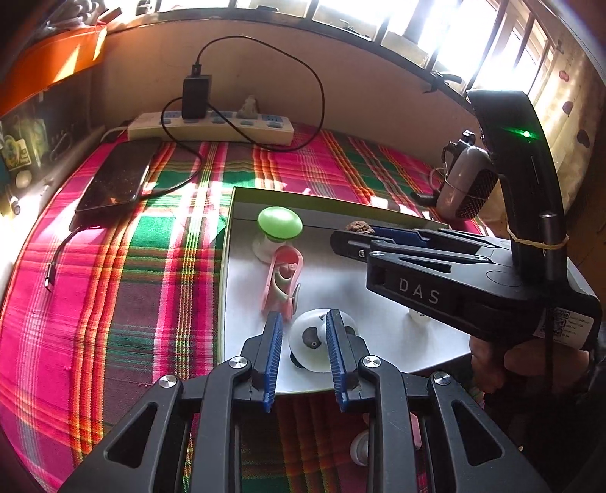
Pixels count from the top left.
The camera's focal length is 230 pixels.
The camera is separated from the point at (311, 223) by 21.1cm.
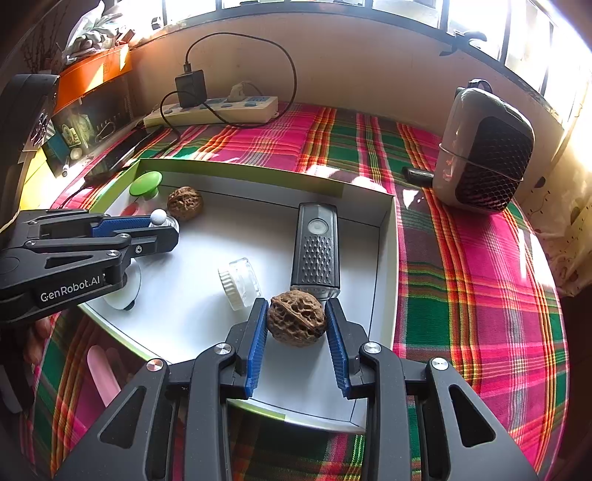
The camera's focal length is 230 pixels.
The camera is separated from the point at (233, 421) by 9.2cm.
